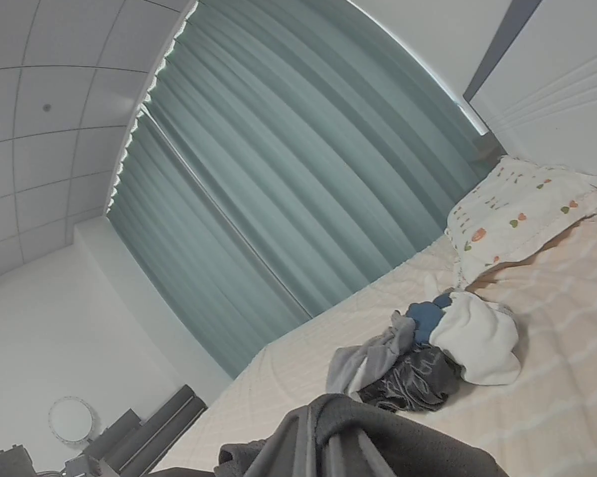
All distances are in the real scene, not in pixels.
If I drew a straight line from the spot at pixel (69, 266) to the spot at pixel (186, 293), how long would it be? The distance is about 1705 mm.
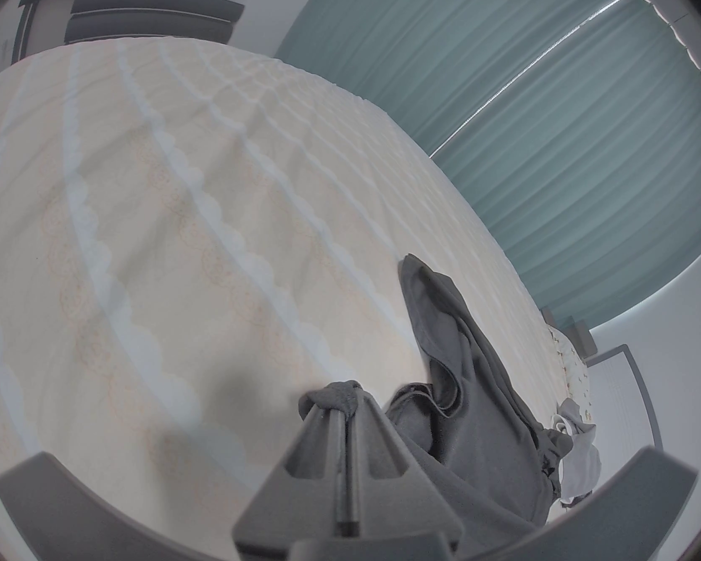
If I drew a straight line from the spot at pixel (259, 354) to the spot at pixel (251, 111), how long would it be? The distance is about 275 mm.
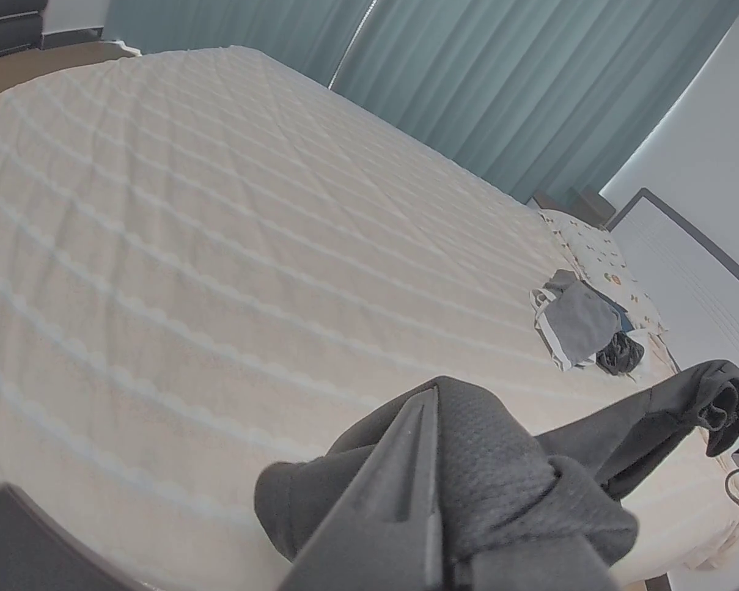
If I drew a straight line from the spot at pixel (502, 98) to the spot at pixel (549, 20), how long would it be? The distance is about 481 mm.
